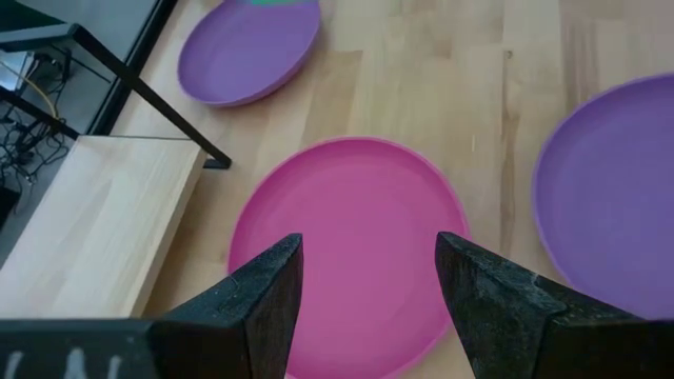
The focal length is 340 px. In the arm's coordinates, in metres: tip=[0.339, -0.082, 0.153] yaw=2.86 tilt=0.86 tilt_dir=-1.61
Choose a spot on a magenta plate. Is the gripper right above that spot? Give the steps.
Magenta plate: pixel (348, 242)
Where the gripper would land: (413, 315)
Error right in the image ≈ -0.047 m
Error up in the image ≈ 0.059 m
Image right, in the arm's axes = (cos(yaw), sin(yaw)) = (cos(2.86), sin(2.86)) = (-0.961, 0.278)
Image up, in the arm's axes = (-sin(yaw), cos(yaw)) = (-0.278, -0.961)
Move = error right × image right + error up × image up = -0.047 × (-0.961, 0.278) + 0.059 × (-0.278, -0.961) = (0.029, -0.070) m
Target = tip + move = (0.339, -0.082) + (0.029, -0.070) = (0.368, -0.152) m
Distance to move = √(0.029² + (-0.070)²) = 0.076 m
Lined up (within 0.02 m)? 0.076 ≥ 0.02, so no
